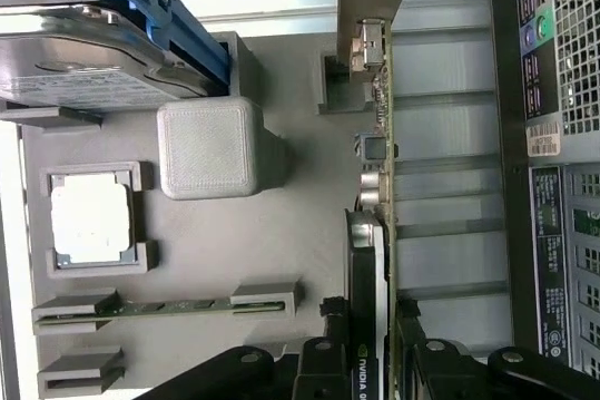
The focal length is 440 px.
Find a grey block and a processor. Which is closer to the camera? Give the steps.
Grey block: pixel (210, 146), depth ≈ 12.5 cm
Processor: pixel (95, 220), depth ≈ 24.6 cm
Compare the depths: 12.5 < 24.6
Closer to the camera: grey block
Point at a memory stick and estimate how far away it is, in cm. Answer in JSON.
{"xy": [161, 304], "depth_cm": 25.8}
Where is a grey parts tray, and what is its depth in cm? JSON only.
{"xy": [273, 242], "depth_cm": 26.7}
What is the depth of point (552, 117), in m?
0.225
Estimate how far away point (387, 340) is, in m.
0.141
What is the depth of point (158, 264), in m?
0.264
